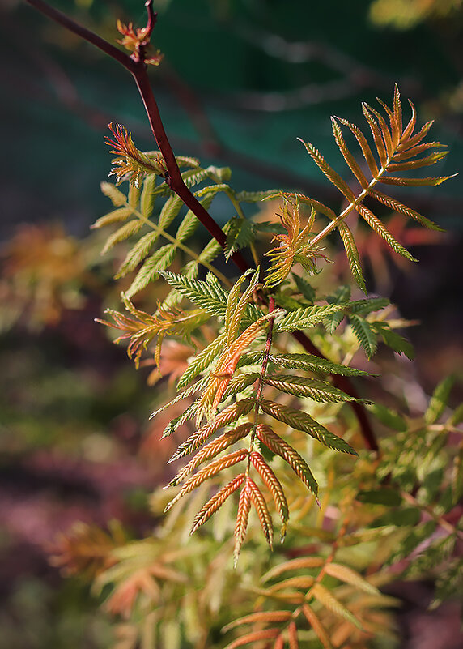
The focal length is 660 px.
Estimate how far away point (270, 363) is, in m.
0.270
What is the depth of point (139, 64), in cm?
25.5
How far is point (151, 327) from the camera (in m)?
0.288
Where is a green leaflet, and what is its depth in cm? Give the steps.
Pixel: (313, 365)
Endpoints: (247, 355), (370, 374)
Apparent size = sqrt((370 - 247)^2 + (374 - 355)^2) = 124 px
True size ≈ 5.0 cm
Depth = focal length * true size / apparent size = 660 * 5.0 / 124 = 26.6 cm
